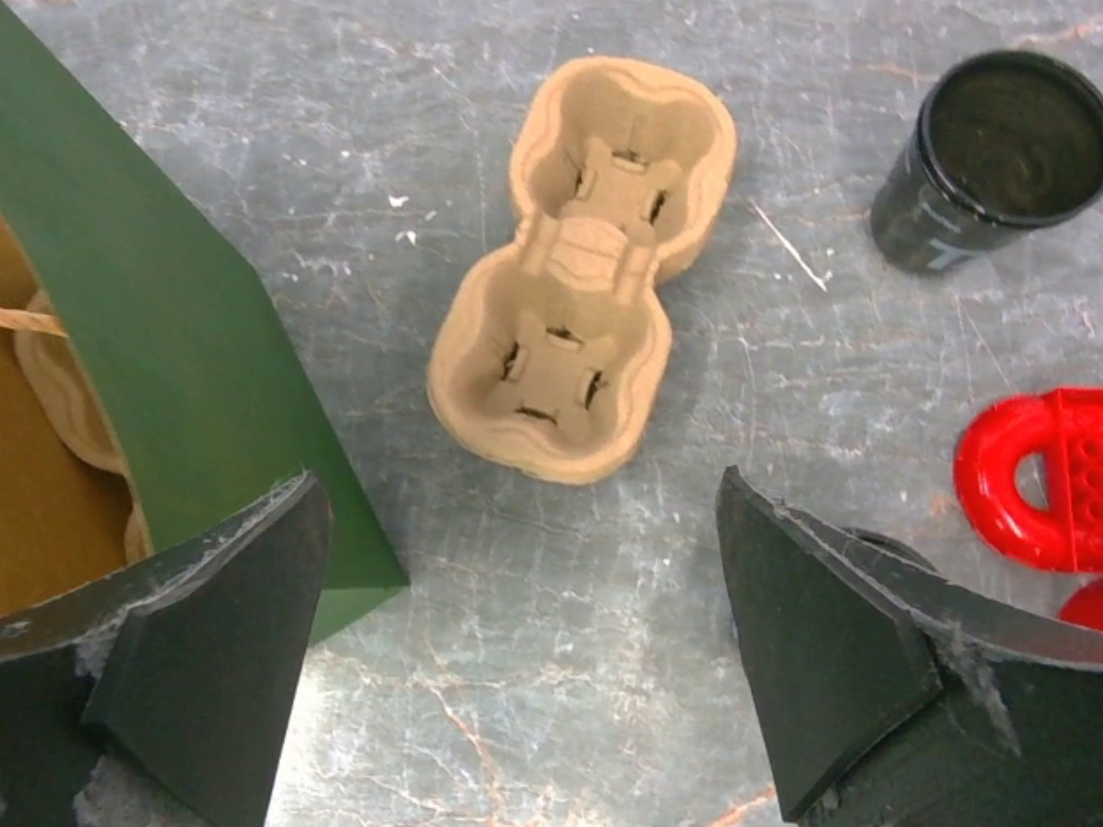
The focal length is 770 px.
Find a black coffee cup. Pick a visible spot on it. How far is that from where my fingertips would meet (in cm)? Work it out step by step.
Where the fingertips would meet: at (522, 491), depth ≈ 15.0 cm
Black coffee cup: at (1010, 156), depth ≈ 35.9 cm
Forward = object depth − fingertip depth = 35.9 − 15.0 = 20.9 cm
Right of the fingertips ≈ 22.9 cm
Down from the fingertips ≈ -13.5 cm
Total distance = √(forward² + right² + down²) = √(20.9² + 22.9² + (-13.5)²) = 33.8 cm
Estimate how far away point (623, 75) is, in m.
0.390
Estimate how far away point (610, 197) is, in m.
0.417
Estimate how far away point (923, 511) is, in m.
0.410
